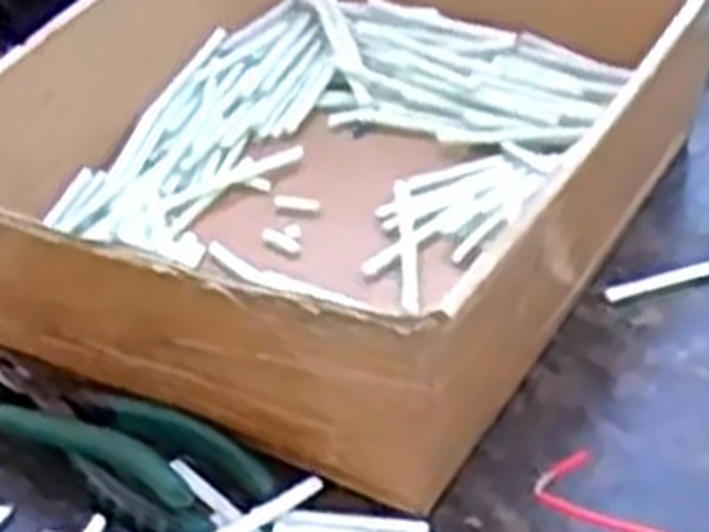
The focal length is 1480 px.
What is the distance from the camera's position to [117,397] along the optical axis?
1.848 ft

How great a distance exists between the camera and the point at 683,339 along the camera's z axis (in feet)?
2.038

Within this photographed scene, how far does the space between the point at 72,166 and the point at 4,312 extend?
0.104m

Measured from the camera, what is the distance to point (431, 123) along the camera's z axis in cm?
73.3

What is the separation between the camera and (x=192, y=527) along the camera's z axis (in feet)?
1.691

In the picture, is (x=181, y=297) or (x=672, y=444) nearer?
(x=181, y=297)

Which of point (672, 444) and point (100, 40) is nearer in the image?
point (672, 444)

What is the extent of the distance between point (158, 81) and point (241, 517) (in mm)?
264

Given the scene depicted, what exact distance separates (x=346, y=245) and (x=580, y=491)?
0.551 ft

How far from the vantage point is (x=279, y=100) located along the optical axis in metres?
0.743

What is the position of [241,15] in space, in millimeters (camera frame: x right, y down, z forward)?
(-58, -126, 763)

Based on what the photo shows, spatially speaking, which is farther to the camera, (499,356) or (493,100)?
(493,100)

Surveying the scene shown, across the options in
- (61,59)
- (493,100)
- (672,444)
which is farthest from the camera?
(493,100)

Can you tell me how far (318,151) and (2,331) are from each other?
200mm

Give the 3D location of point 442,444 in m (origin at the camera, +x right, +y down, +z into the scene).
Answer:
(0.032, 0.064, 0.531)

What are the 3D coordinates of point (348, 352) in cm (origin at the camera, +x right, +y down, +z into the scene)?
(-0.2, 2.9, 49.8)

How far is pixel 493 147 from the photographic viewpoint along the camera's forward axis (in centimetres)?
72.2

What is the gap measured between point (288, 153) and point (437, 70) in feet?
0.309

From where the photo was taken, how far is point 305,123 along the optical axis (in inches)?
29.00

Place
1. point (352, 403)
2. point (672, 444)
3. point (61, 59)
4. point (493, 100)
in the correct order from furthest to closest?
point (493, 100) > point (61, 59) > point (672, 444) > point (352, 403)

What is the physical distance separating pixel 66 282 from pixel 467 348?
15.4 cm

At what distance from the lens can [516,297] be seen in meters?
0.544

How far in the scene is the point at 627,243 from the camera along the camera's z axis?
677mm
